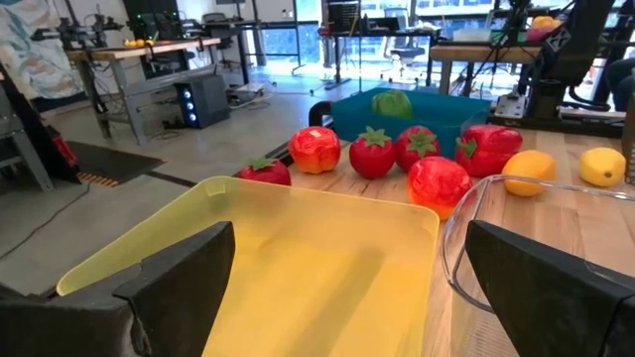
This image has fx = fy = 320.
Q: L/R offset to the yellow bin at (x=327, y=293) from the tips, in cm?
A: left: 0.4cm
Q: Determine the vertical component, in the gripper camera image, of the yellow bin's offset from the gripper's pointing line. I need it in cm.
A: down: 14.2cm
Q: Advance the TCP 8cm along its approach direction: would it remain short of the yellow bin? (Y/N)
A: Y
